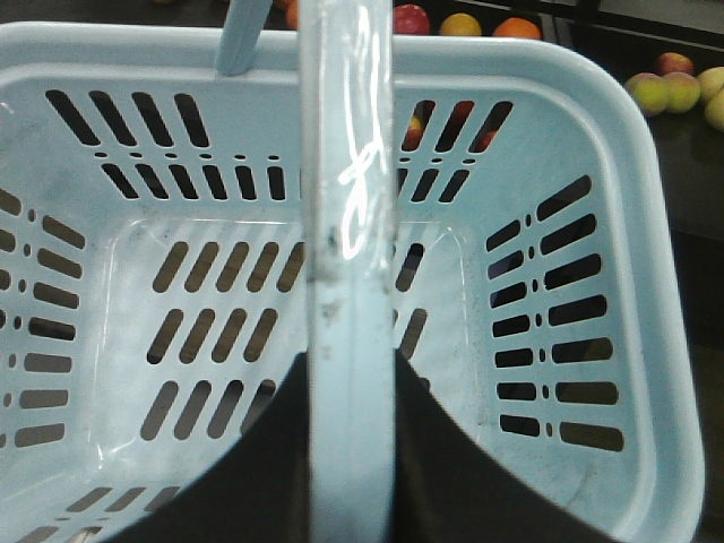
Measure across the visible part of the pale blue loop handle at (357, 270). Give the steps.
Actual span ≈ 1.3 cm
Opposite edges: (307, 272), (392, 270)
Span in the image = sqrt((392 - 307)^2 + (272 - 270)^2) = 85 px
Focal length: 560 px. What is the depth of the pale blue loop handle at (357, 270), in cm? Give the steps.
Distance from the camera = focal length * actual span / span in the image = 560 * 1.3 / 85 = 8.6 cm
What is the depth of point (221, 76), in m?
0.214
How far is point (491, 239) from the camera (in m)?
0.322
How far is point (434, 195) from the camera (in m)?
0.322
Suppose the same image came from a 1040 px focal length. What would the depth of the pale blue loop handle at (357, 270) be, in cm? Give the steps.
Distance from the camera = focal length * actual span / span in the image = 1040 * 1.3 / 85 = 15.9 cm
